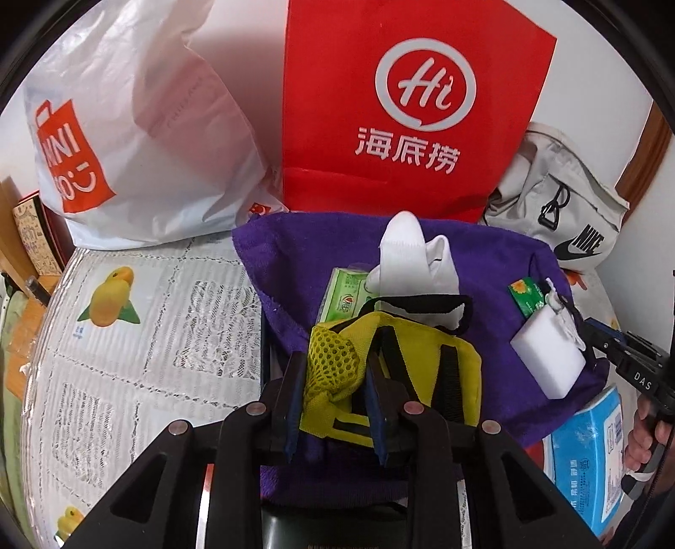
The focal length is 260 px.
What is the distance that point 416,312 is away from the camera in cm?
13.5

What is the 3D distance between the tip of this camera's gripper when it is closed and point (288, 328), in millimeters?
46

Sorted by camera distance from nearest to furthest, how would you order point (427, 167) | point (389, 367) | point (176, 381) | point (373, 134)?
point (389, 367) → point (176, 381) → point (373, 134) → point (427, 167)

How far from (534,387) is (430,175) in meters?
0.23

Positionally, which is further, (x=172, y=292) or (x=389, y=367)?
(x=172, y=292)

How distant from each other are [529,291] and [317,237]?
236 millimetres

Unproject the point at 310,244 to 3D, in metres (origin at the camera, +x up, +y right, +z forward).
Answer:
(0.040, -0.019, 0.211)

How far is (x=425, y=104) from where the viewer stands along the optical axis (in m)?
0.16

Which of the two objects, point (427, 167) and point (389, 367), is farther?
point (427, 167)

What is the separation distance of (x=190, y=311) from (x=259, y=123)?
18.3cm

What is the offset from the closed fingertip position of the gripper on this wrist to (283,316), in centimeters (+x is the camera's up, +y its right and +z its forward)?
(2.0, -3.1, 3.0)

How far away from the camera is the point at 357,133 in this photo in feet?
0.62

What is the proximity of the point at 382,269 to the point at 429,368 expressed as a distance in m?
0.06

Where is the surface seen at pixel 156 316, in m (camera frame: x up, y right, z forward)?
(-0.019, -0.145, 0.176)

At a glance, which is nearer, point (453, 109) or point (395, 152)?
point (453, 109)

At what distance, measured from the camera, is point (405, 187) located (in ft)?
0.76

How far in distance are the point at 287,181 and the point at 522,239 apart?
27.6 centimetres

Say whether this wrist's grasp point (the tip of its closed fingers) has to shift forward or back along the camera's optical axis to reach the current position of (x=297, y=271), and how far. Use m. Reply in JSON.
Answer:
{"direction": "forward", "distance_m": 0.072}

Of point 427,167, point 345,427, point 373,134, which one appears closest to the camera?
point 345,427

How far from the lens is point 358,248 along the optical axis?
0.22 metres

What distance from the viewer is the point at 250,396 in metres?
0.16

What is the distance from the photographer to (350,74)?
14.5 centimetres

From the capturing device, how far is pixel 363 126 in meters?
0.18

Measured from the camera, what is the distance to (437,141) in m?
0.19

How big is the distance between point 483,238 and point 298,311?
0.679 feet

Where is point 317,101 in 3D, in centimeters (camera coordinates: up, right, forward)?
(15.3, -1.2, 16.6)

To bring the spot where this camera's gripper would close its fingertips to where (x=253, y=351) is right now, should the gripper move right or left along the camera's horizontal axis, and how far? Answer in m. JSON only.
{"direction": "left", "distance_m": 0.057}
